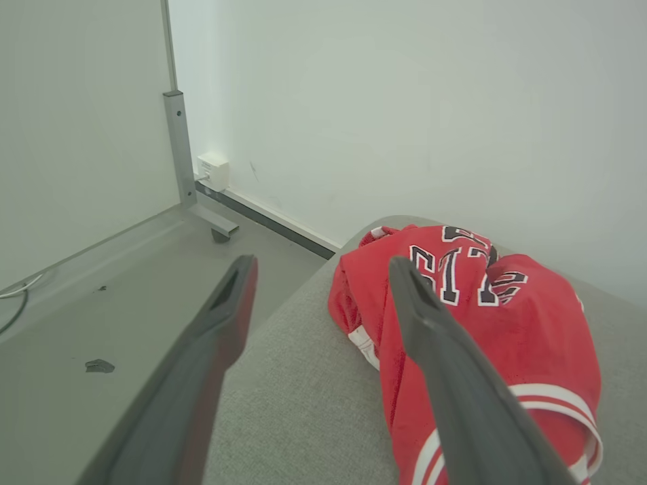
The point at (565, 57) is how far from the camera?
49.8 centimetres
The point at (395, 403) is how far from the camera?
22.7 centimetres
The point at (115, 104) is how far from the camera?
69.8 centimetres
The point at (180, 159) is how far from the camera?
87.7 centimetres
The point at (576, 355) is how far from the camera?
21.4 centimetres
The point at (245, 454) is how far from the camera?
24.1 centimetres
